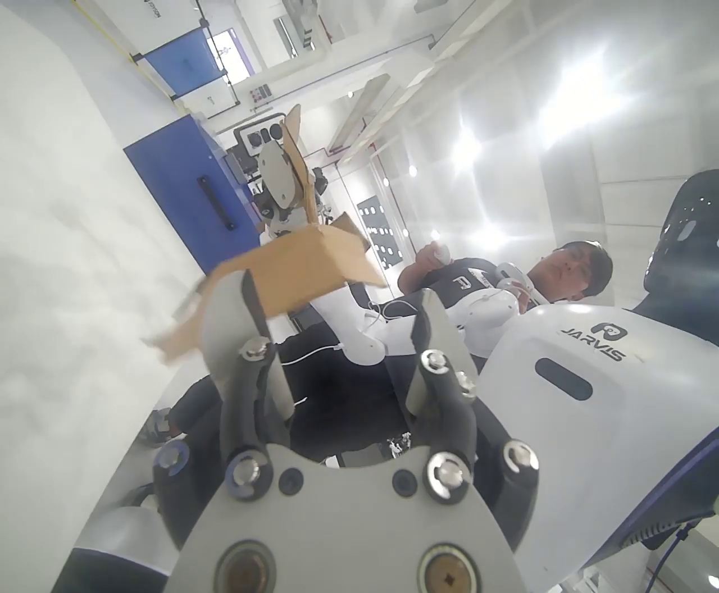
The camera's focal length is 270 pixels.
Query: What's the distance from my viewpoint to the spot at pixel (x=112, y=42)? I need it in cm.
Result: 262.6 cm
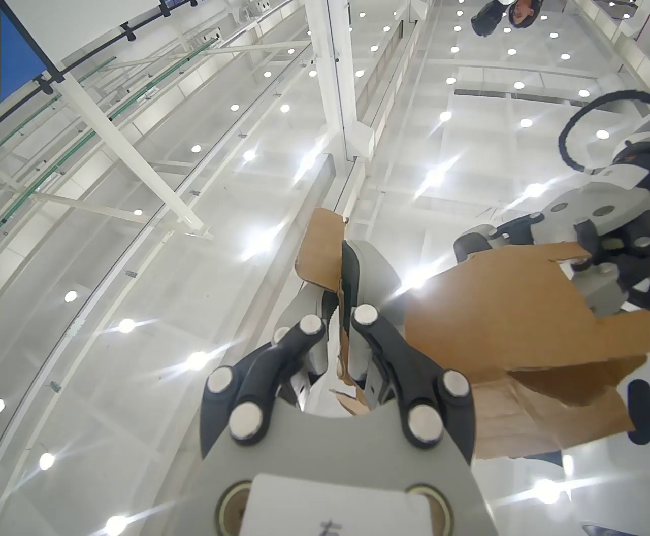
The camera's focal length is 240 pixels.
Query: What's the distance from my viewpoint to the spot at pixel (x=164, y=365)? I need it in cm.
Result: 316.4 cm
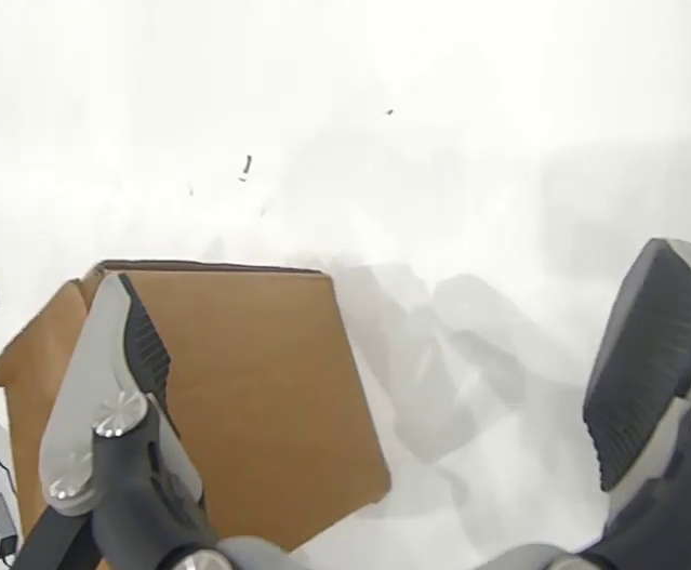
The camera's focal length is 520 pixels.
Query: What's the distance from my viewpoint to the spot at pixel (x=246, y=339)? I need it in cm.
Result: 14.6 cm
